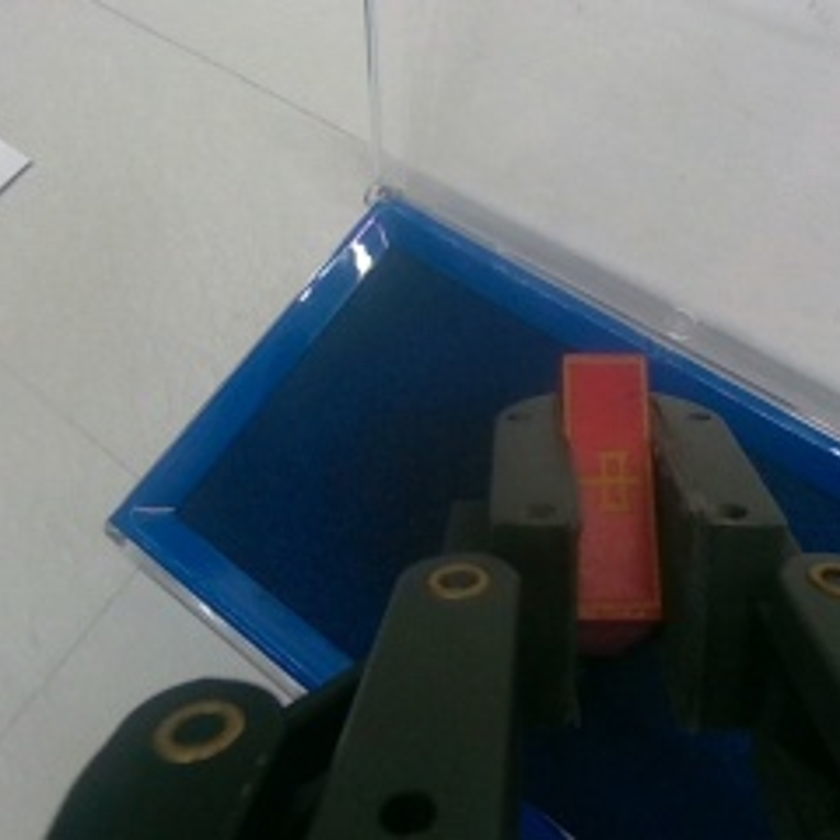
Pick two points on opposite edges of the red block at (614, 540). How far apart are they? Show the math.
Physical size ≈ 3.9 cm
Endpoints: (603, 356), (621, 650)
Size in pixels = √((621 - 603)² + (650 - 356)²) = 295 px
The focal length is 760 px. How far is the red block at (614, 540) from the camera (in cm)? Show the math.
Depth = focal length × physical size / size in pixels = 760 × 3.9 / 295 = 10.0 cm
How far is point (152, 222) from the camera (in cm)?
18.3
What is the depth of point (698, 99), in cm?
17.4
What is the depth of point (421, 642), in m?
0.06
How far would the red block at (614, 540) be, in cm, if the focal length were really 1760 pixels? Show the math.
Depth = focal length × physical size / size in pixels = 1760 × 3.9 / 295 = 23.3 cm
